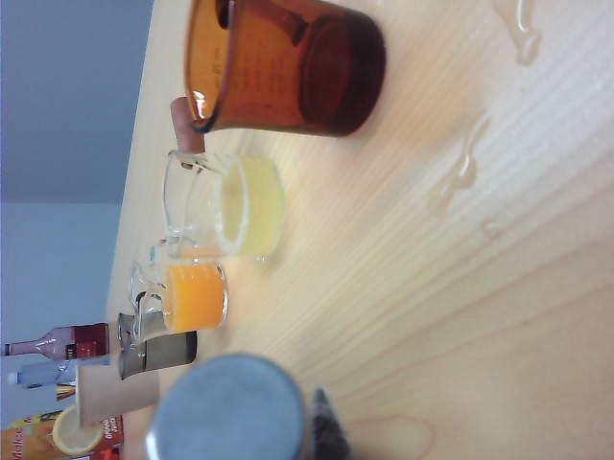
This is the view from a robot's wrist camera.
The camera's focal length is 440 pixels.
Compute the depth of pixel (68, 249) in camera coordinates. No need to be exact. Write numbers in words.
two hundred forty centimetres
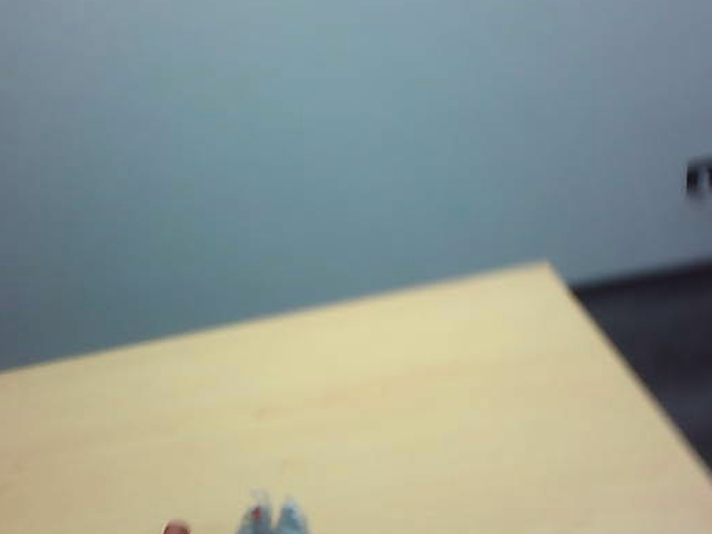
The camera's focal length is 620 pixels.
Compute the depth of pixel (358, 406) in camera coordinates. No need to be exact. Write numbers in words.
sixty centimetres
